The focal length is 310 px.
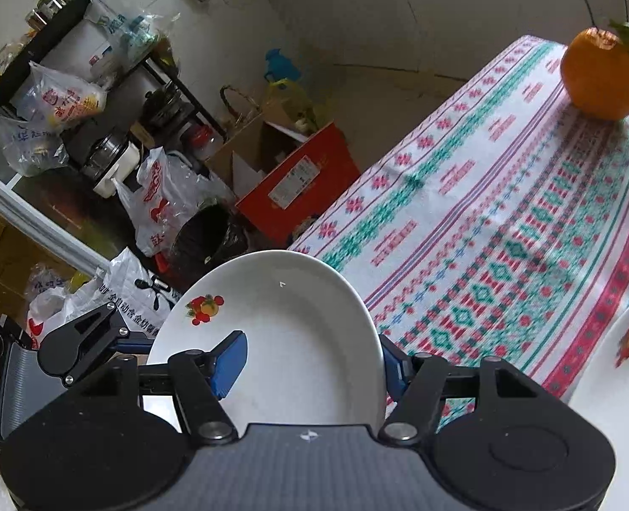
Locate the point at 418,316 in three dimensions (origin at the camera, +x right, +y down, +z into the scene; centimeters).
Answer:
(6.1, 3.6, 17.6)

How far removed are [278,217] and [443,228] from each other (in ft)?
1.993

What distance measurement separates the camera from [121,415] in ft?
0.174

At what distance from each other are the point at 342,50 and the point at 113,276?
138.5cm

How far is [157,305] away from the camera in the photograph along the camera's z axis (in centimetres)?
72.0

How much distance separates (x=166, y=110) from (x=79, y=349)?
50.56 inches

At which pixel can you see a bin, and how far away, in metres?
(210, 238), 0.965 metres

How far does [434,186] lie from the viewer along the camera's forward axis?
21.6cm

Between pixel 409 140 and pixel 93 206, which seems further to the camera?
pixel 93 206

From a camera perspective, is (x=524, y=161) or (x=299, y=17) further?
(x=299, y=17)

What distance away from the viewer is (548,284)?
0.145 m

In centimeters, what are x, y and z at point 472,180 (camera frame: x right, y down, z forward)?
(11.5, -5.5, 20.4)

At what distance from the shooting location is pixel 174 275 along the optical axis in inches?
35.96

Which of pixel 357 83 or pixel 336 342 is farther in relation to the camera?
pixel 357 83

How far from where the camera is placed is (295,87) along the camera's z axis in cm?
105.5

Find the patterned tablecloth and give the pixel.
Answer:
[488,230]

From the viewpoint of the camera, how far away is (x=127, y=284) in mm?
665

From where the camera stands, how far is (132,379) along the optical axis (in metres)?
0.070

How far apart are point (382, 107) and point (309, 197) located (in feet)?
2.360
